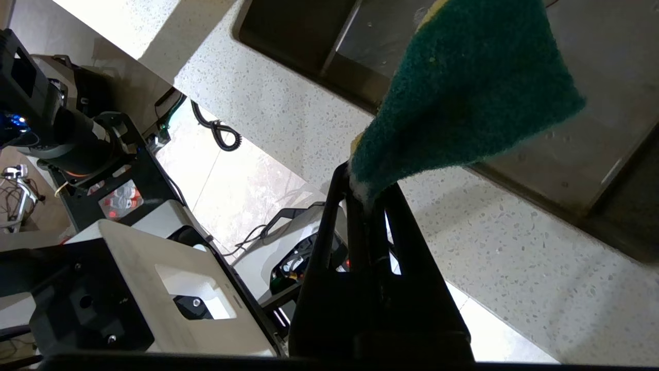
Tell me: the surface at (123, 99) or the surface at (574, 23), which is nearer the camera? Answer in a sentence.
Between the surface at (123, 99) and the surface at (574, 23), the lens is nearest to the surface at (574, 23).
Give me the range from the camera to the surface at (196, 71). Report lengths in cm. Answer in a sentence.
The distance between the lens and the surface at (196, 71) is 46.7 centimeters.
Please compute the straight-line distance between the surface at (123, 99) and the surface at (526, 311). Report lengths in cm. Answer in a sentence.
The distance from the surface at (123, 99) to the surface at (526, 311) is 219.5 centimeters.
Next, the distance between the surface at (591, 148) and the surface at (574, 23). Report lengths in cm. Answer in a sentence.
The distance from the surface at (591, 148) to the surface at (574, 23) is 16.6 centimeters.
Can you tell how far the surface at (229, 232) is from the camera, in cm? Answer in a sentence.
From the viewpoint of this photo, the surface at (229, 232) is 152.0 centimeters away.
